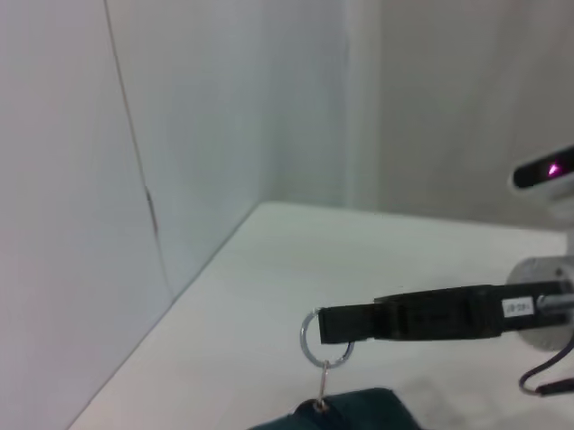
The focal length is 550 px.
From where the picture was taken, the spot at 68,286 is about forty-six centimetres away.
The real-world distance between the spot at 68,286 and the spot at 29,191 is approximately nine centimetres.
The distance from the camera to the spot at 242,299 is sixty-four centimetres.
